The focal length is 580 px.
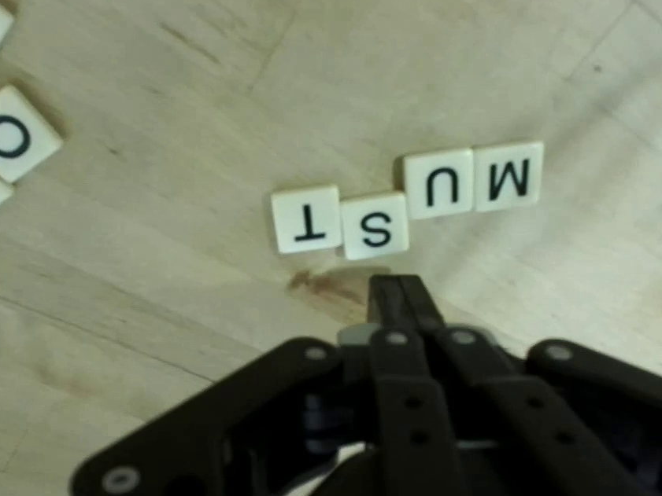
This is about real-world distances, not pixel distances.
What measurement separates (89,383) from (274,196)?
92 mm

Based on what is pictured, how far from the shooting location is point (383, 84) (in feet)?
0.494

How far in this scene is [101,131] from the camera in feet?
0.482

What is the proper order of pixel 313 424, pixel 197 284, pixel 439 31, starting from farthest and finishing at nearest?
pixel 197 284, pixel 439 31, pixel 313 424

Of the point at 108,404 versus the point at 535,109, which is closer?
the point at 535,109

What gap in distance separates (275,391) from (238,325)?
7.9 centimetres

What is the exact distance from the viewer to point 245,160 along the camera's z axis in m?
0.156

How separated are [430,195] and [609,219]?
57mm

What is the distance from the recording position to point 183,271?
170mm

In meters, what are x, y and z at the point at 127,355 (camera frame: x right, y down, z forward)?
(-0.066, 0.035, 0.183)

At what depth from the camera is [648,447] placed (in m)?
0.109

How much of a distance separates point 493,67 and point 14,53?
0.119 metres

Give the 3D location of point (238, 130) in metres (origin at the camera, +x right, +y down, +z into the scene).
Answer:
(-0.024, -0.031, 0.151)

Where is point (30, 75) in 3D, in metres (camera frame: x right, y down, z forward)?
(-0.074, -0.043, 0.138)

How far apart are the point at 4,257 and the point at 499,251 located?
147mm

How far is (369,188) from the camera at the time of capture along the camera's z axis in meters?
0.164

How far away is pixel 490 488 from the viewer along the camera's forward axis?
88 mm

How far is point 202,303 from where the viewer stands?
0.578 feet

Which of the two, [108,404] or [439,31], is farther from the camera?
[108,404]

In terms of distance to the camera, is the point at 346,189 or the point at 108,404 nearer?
the point at 346,189

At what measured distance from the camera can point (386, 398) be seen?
0.099 m

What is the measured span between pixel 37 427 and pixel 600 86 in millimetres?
204

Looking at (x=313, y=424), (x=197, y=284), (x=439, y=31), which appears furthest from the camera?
(x=197, y=284)
